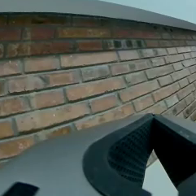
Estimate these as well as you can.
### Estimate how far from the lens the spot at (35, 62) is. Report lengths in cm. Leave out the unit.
42.2

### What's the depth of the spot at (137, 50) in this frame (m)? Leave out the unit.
0.557

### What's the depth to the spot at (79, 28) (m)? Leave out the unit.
0.472

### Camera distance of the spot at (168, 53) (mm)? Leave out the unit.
634

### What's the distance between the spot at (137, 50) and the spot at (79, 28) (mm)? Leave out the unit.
297

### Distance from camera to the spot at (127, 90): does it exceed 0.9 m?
no

